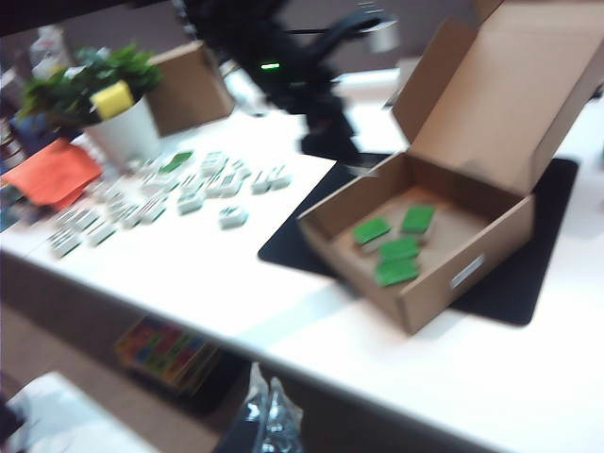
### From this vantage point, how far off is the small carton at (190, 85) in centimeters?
109.5 cm.

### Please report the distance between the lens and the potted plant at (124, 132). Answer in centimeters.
99.7 cm.

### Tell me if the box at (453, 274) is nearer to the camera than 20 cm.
No.

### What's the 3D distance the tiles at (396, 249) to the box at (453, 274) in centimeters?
8.7 cm.

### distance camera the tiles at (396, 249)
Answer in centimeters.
50.4 cm.

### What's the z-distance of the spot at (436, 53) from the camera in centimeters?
57.0 cm.

